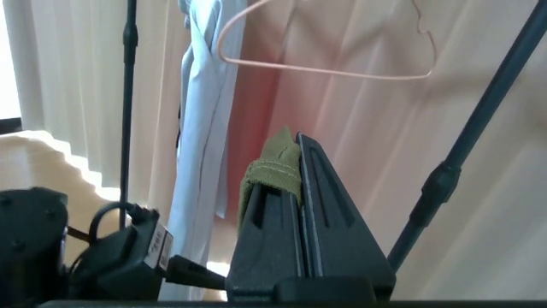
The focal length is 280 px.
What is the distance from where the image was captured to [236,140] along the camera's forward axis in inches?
28.16

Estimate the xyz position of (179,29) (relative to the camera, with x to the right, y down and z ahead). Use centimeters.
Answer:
(-22.2, -29.8, 65.3)

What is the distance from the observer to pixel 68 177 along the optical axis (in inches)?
46.43

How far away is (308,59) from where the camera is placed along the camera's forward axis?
551mm

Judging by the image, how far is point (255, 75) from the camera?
0.62 m

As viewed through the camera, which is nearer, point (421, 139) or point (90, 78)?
point (421, 139)

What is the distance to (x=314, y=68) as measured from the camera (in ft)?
1.81

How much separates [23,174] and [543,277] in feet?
5.54

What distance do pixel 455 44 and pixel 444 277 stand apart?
0.46 metres

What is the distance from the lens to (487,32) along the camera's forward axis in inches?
16.23

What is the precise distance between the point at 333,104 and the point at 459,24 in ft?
0.78

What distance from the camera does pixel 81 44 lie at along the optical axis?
832 millimetres

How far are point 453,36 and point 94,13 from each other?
2.827ft

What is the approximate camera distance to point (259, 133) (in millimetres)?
669

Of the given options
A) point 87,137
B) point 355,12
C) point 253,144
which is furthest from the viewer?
point 87,137

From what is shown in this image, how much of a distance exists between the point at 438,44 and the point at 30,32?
4.045 ft

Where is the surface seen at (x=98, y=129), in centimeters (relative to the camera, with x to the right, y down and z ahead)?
(-58.4, -8.4, 91.8)

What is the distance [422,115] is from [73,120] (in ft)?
3.73

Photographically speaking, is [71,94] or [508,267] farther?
[71,94]

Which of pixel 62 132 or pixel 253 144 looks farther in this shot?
pixel 62 132

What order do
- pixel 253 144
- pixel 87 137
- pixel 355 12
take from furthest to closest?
pixel 87 137, pixel 253 144, pixel 355 12

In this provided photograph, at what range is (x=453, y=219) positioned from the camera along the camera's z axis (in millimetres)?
525

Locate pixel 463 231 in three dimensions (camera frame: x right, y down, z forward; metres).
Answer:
(0.368, 0.148, 0.523)
